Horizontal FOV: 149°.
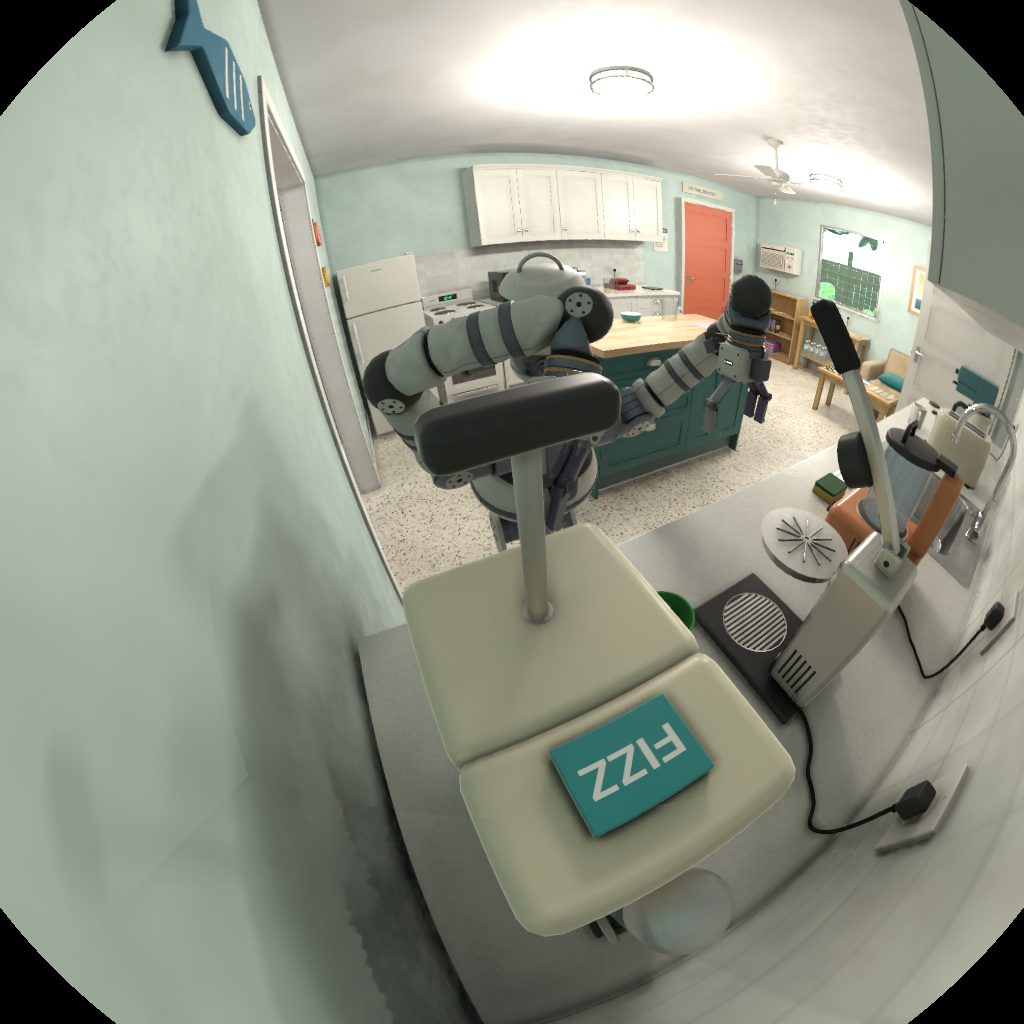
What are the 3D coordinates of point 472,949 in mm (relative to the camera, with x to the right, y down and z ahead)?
(-43, 479, 229)

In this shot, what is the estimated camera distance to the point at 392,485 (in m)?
2.62

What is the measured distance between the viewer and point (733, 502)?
30.25 inches

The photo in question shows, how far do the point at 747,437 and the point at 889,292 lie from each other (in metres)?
3.26

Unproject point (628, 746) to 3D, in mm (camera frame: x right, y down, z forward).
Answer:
(50, 101, 142)

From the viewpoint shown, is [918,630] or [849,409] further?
[849,409]

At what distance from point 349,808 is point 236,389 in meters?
0.48

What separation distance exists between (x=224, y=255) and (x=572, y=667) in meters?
0.63

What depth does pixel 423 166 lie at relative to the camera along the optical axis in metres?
2.45

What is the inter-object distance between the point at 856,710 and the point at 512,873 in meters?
0.60

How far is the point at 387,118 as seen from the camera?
1.39 metres

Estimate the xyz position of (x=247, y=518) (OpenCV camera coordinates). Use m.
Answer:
(-0.273, 0.007, 0.338)

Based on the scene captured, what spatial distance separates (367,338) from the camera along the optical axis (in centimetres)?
268.9

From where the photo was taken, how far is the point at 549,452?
0.79 meters

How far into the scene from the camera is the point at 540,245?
3.29 meters

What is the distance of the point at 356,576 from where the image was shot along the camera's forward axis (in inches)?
33.00

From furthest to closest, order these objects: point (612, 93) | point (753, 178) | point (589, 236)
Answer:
point (589, 236), point (753, 178), point (612, 93)

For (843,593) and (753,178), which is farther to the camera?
(753,178)

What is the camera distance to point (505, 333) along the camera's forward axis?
0.39m

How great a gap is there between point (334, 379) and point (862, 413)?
2374 millimetres

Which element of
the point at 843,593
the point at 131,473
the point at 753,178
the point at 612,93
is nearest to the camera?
the point at 131,473

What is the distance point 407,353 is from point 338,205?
3.44 m

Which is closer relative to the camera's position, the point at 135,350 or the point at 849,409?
the point at 135,350
